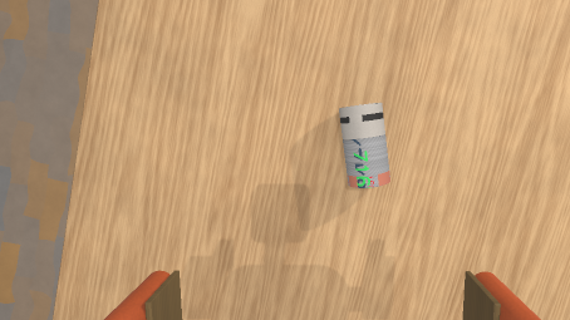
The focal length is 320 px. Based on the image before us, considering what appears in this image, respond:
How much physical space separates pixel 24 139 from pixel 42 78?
6.87 inches

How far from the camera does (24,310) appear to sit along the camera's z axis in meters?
1.017

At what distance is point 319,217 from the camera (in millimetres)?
271

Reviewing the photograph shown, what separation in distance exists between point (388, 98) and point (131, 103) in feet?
0.686

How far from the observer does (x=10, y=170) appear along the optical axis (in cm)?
96.0

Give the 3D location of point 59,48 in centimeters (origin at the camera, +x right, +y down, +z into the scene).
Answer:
(-58.0, -29.3, 89.9)

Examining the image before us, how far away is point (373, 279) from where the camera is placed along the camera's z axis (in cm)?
27.3

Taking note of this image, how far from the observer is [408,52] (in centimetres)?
24.4

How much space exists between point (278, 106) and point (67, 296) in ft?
0.812

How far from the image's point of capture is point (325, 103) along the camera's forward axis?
25.7 centimetres

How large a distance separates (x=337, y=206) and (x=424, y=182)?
76mm

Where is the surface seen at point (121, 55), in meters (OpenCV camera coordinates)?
(-0.128, -0.083, 0.269)

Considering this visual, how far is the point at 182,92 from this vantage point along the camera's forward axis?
0.268 metres

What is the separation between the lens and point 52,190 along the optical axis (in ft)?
3.138
